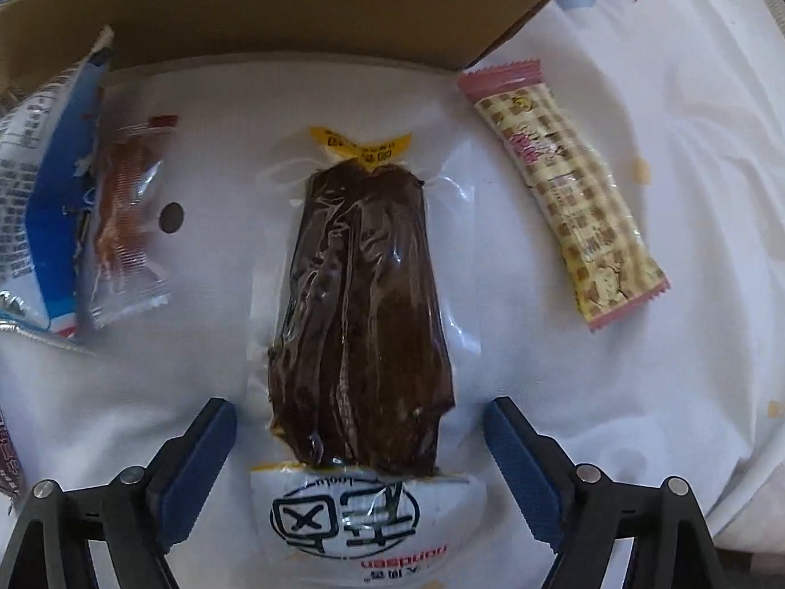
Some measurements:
> Suppose the image is a map with north at the bottom. Is the dark brown vacuum-packed snack north of the pink checked bar?
a) no
b) yes
b
> Which has fewer pixel columns between it and the image's right edge: the pink checked bar or the dark brown vacuum-packed snack?
a) the dark brown vacuum-packed snack
b) the pink checked bar
b
> The gripper is over the dark brown vacuum-packed snack and must go to the pink checked bar. Which way across the image should it move, left or right?
a) left
b) right
b
> If detections are sorted by top-left-origin y in ascending order, which comes first, the pink checked bar or the dark brown vacuum-packed snack?
a) the pink checked bar
b) the dark brown vacuum-packed snack
a
